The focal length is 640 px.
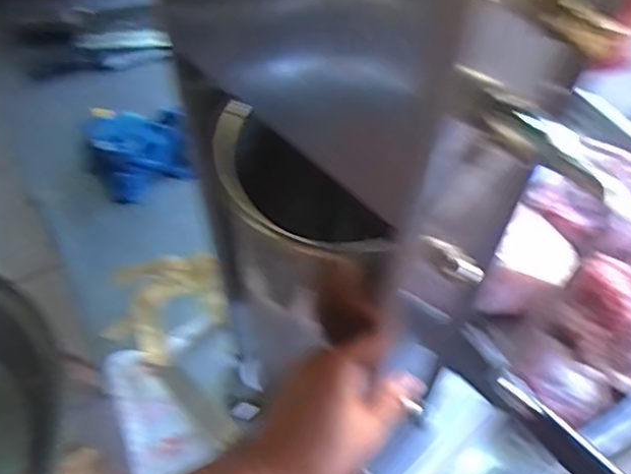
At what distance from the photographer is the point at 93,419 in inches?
51.93

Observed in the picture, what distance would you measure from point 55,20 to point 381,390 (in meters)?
1.02

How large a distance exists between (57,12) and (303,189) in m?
0.88

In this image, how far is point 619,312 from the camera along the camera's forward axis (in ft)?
2.29

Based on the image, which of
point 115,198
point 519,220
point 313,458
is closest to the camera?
point 313,458

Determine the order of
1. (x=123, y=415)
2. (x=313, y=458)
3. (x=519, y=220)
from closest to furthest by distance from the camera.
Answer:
(x=313, y=458) → (x=123, y=415) → (x=519, y=220)

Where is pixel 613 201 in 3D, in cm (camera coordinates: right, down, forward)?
(36.1, -4.2, 78.6)

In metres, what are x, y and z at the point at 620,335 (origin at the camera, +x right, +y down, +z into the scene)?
(0.342, 0.110, 0.723)

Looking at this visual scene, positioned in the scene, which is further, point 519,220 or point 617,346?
point 519,220

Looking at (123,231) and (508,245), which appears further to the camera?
(508,245)

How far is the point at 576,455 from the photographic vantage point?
37.8 centimetres

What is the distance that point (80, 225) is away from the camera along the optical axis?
945 mm

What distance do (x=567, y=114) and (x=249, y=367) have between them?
525mm

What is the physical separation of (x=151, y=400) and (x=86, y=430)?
691 millimetres

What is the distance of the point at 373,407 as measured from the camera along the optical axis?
410 millimetres

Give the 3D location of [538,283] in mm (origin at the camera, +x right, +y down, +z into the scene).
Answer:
(249, 52, 719)

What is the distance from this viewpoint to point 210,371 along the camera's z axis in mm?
730

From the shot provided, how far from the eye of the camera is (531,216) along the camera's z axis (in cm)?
105.5

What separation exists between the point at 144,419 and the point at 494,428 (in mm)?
391

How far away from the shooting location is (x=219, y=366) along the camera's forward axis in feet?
2.40

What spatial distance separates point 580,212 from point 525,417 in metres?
0.48

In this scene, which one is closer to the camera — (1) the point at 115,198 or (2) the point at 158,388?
(2) the point at 158,388

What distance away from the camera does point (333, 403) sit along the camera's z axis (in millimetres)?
397
